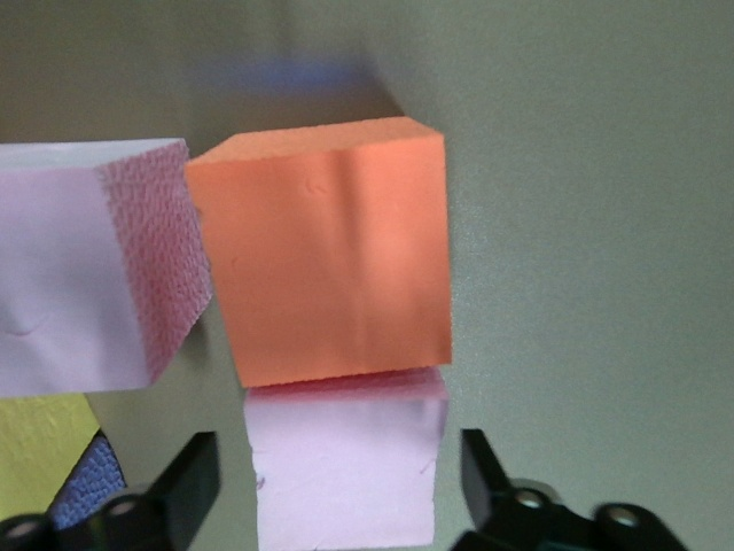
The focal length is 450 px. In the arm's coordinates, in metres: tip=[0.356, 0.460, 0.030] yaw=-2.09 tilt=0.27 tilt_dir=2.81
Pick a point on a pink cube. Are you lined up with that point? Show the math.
Pink cube: pixel (344, 471)
Where the gripper would land: (340, 439)
Error right in the picture ~ 0.002 m
Error up in the picture ~ 0.015 m, after correcting for the viewing angle (in raw pixels, the point is below the landing spot)
Picture right, in the arm's axes = (cos(yaw), sin(yaw)) = (cos(-2.09), sin(-2.09)) = (-0.496, -0.868)
Picture up, in the arm's axes = (-sin(yaw), cos(yaw)) = (0.868, -0.496)
Move = error right * picture right + error up * picture up = 0.002 * (-0.496, -0.868) + 0.015 * (0.868, -0.496) = (0.012, -0.009) m
New position = tip + move = (0.356, 0.460) + (0.012, -0.009) = (0.368, 0.451) m
Distance to move = sqrt(0.012**2 + (-0.009)**2) = 0.015 m
Lined up (within 0.02 m)? 0.015 < 0.02, so yes
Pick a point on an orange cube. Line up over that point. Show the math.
Orange cube: pixel (327, 258)
Where the gripper would land: (340, 439)
Error right in the picture ~ -0.001 m
Error up in the picture ~ 0.080 m
Picture right, in the arm's axes = (cos(yaw), sin(yaw)) = (cos(-2.09), sin(-2.09)) = (-0.496, -0.868)
Picture up, in the arm's axes = (-sin(yaw), cos(yaw)) = (0.868, -0.496)
Move = error right * picture right + error up * picture up = -0.001 * (-0.496, -0.868) + 0.080 * (0.868, -0.496) = (0.070, -0.039) m
New position = tip + move = (0.356, 0.460) + (0.070, -0.039) = (0.426, 0.421) m
Distance to move = sqrt(0.070**2 + (-0.039)**2) = 0.080 m
Lined up already (within 0.02 m)? 0.080 >= 0.02, so no
